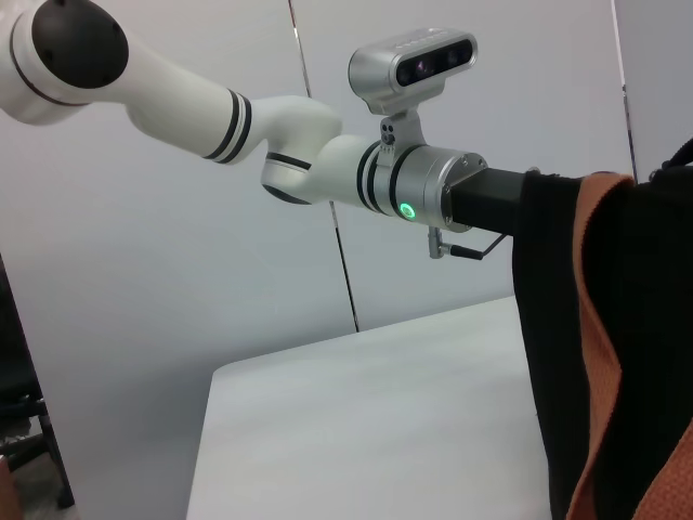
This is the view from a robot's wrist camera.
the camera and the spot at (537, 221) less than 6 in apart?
no
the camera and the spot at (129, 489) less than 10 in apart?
no
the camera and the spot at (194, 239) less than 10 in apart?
no
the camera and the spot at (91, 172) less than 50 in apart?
yes
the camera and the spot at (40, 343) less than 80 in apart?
yes
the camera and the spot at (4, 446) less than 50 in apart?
no
